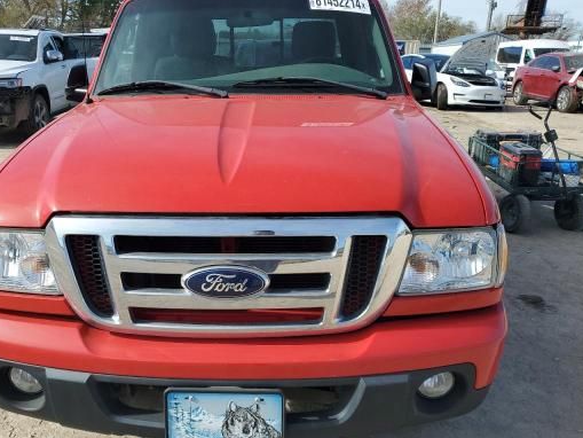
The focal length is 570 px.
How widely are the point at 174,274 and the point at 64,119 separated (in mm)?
1194

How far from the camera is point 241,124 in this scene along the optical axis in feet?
7.29

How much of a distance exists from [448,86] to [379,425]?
49.7 feet

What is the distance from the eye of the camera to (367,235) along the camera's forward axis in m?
1.73

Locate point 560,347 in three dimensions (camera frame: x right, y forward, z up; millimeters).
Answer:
(1558, 3343, -748)

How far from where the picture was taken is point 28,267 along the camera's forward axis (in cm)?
178

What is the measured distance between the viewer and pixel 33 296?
177 cm

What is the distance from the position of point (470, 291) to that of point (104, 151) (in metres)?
1.32

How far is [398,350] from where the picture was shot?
1.75 m

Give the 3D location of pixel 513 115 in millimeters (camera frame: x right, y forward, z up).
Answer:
(6064, 15925, 2827)

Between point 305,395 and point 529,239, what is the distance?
4.23 meters

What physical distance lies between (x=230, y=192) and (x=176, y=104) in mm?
1016

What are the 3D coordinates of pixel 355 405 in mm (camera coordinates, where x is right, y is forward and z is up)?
(201, 1773, -584)

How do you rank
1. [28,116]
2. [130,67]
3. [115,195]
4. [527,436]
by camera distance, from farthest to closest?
[28,116]
[130,67]
[527,436]
[115,195]

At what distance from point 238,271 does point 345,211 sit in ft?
1.20

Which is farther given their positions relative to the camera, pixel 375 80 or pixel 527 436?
pixel 375 80

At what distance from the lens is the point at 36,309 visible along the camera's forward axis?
1782 millimetres

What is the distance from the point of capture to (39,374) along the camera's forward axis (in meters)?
1.74

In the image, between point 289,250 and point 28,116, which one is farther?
point 28,116

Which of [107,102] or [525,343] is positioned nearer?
[107,102]

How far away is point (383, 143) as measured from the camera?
2088 mm

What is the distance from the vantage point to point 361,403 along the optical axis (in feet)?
5.79

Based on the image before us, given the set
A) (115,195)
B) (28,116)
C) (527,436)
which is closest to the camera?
(115,195)
